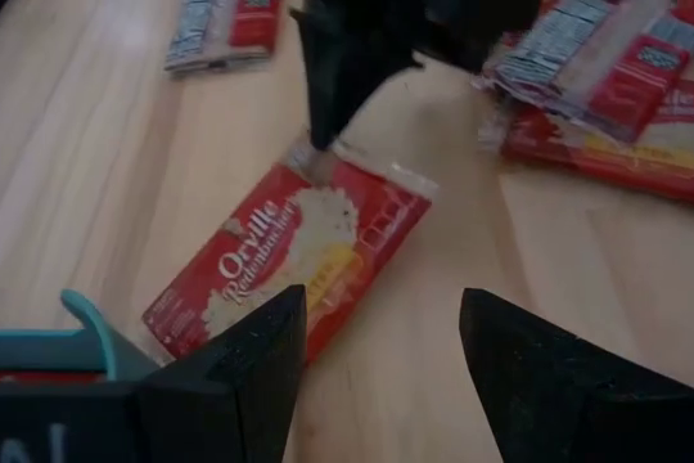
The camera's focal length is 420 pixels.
The up/down offset of the red popcorn bag seen at (x=692, y=160) from the tool axis, in the end effector's frame, is 13 mm up.
The forward distance from the fingertips along the gripper's pointing direction to the red popcorn bag seen at (x=692, y=160) is 156 mm.
To line up with the red popcorn bag seen at (x=692, y=160), the gripper must shift right.
